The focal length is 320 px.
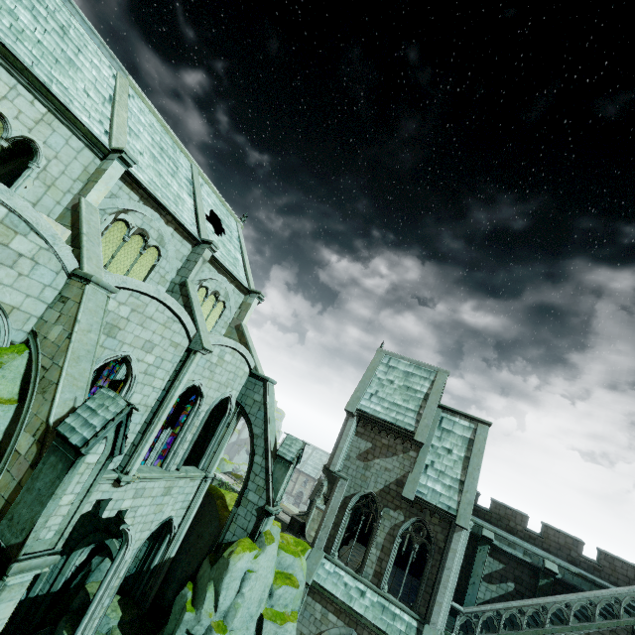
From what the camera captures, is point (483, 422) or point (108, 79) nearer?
point (108, 79)

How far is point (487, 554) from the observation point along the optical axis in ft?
63.5

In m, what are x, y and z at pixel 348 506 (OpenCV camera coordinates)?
(1.97, 11.92, 20.02)

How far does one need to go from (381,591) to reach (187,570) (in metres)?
10.7

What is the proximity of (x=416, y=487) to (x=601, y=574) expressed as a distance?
13607mm

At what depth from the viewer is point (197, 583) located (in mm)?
14859

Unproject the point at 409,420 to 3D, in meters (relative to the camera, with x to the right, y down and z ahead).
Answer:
(6.06, 6.78, 20.97)

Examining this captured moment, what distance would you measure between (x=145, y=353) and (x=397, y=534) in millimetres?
17188

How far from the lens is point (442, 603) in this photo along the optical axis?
54.5 feet

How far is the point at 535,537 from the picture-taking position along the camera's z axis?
71.7ft

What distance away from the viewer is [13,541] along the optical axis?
21.0 ft

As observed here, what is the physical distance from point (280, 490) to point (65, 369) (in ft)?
41.2

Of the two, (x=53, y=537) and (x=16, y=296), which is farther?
(x=16, y=296)

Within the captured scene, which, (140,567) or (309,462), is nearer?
(140,567)

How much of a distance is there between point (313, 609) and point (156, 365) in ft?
53.8

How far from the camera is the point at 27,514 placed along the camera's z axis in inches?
259

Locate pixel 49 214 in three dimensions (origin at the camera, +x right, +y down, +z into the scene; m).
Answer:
(-9.95, -3.81, 11.77)

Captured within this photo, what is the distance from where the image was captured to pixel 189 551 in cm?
1750

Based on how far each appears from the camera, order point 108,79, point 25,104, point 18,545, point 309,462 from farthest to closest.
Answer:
point 309,462 > point 108,79 > point 25,104 > point 18,545

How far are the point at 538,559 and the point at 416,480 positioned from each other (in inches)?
319

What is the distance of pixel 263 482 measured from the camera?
16938 mm

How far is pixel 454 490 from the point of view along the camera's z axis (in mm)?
18891

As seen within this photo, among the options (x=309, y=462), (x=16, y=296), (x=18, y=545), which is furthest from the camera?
(x=309, y=462)
